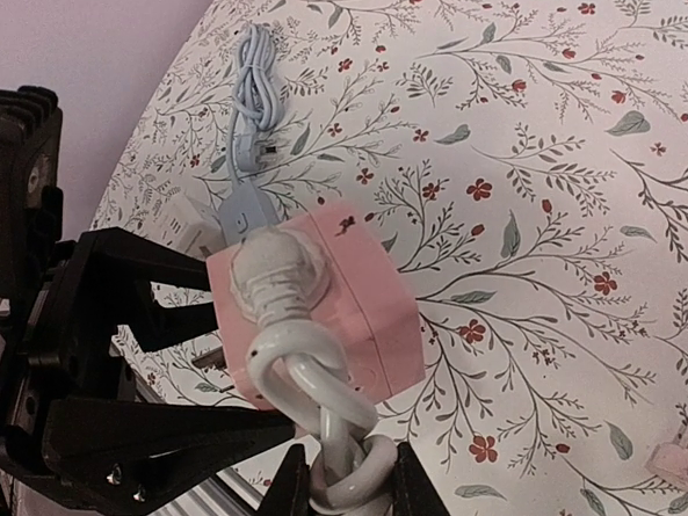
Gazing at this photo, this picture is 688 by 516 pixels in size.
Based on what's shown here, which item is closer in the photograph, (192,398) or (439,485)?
(439,485)

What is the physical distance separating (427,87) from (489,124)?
6.8 centimetres

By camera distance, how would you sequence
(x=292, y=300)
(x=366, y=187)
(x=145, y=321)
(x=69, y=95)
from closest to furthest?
(x=292, y=300)
(x=145, y=321)
(x=366, y=187)
(x=69, y=95)

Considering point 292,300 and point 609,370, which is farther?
point 609,370

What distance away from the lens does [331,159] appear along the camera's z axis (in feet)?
1.086

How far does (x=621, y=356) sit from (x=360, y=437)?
7.34 inches

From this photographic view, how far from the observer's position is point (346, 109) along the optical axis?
1.116 ft

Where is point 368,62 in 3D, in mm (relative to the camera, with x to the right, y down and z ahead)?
(23, -186, 344)

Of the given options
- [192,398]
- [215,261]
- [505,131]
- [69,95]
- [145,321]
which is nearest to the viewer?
[215,261]

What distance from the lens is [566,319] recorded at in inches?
8.18

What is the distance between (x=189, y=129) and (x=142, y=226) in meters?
0.139

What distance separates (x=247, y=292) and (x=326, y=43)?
363 millimetres

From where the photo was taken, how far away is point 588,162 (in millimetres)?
223

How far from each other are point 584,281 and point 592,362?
49mm

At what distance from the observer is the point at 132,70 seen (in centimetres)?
57.0

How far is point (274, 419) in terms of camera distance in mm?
119

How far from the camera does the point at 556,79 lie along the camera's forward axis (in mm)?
248

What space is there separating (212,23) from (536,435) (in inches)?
27.04

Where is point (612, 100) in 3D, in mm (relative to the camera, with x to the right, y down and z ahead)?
(191, -112, 222)

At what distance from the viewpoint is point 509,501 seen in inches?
7.54

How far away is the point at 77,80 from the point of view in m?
0.498

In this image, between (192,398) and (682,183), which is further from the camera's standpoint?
(192,398)

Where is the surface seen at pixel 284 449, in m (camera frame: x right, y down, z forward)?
(-0.045, 0.145, 0.274)
